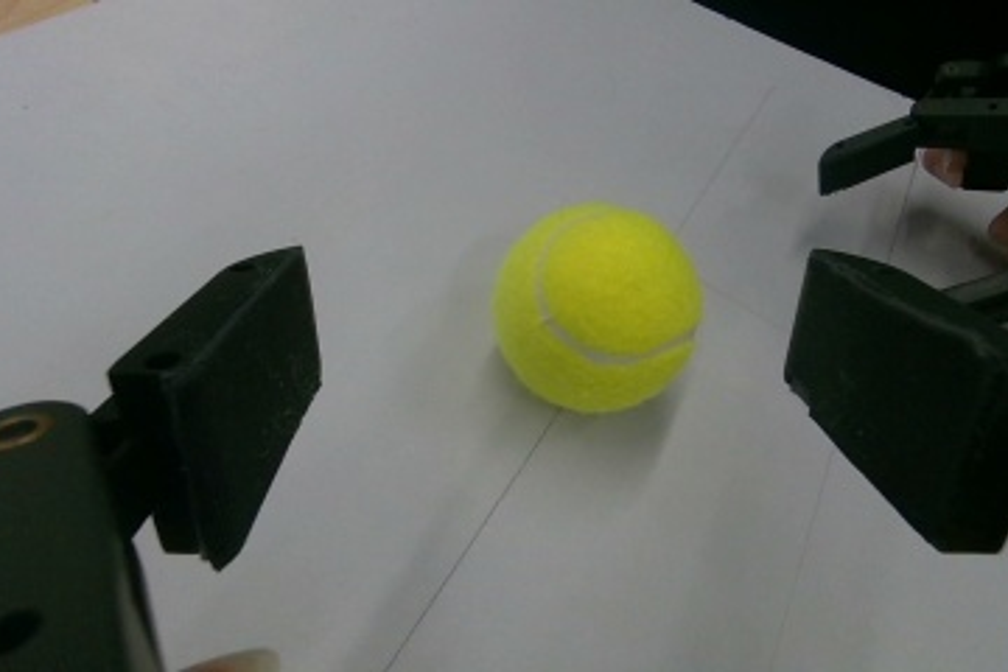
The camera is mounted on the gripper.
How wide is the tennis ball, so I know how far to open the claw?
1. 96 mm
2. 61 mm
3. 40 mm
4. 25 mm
2
